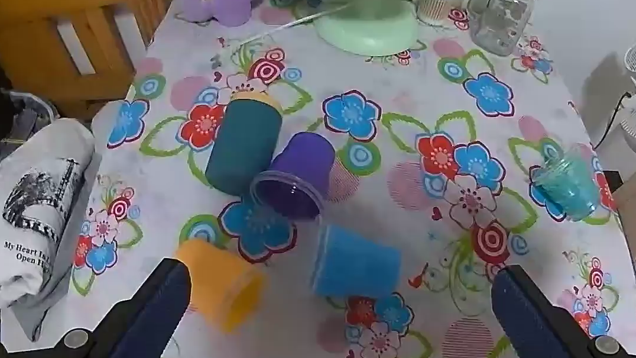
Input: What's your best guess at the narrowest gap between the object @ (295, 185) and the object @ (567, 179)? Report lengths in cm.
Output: 26.3
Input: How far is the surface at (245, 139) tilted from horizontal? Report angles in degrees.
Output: 8
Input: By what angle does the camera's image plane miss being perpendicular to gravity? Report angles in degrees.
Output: 30
